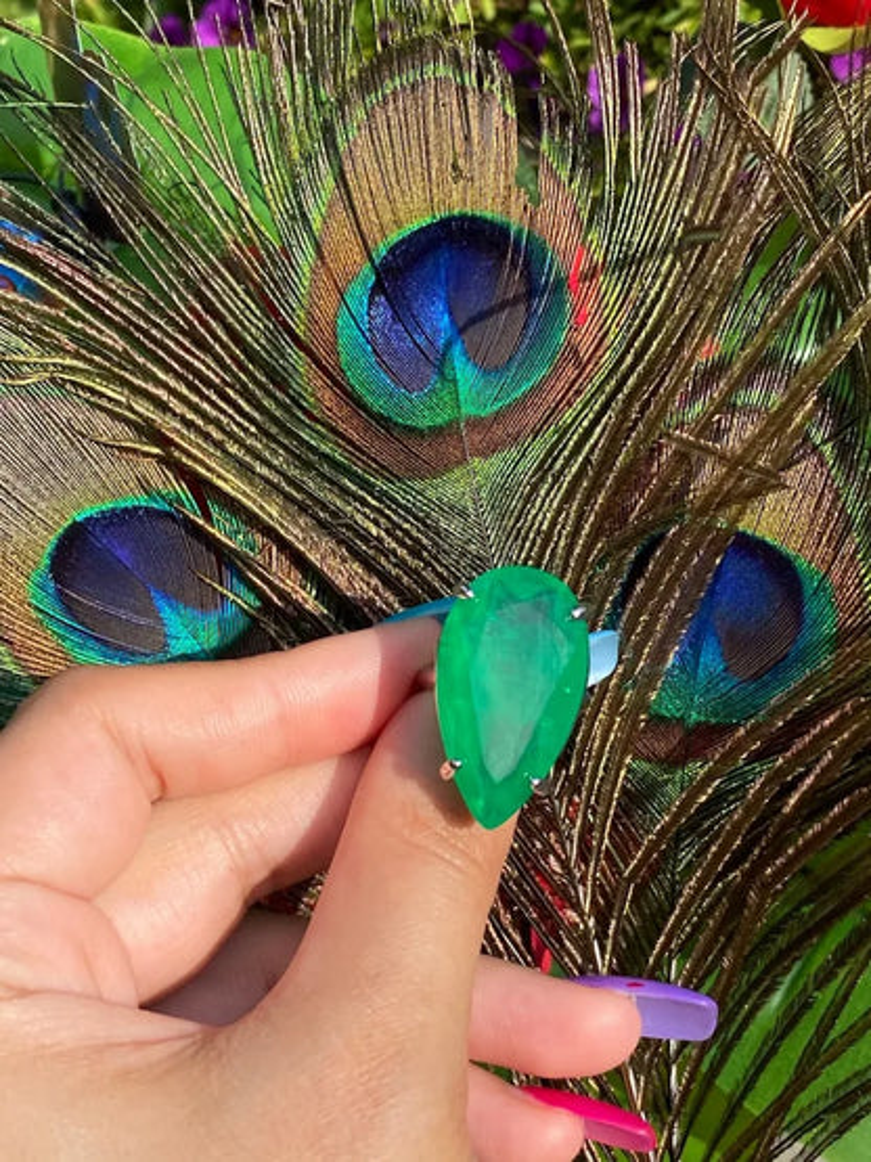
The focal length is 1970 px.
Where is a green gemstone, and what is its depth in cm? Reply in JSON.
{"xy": [509, 685], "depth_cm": 19.9}
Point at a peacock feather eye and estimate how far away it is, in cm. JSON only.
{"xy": [444, 279], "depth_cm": 26.3}
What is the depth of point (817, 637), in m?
0.248
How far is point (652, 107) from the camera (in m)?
0.258
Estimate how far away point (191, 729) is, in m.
0.217
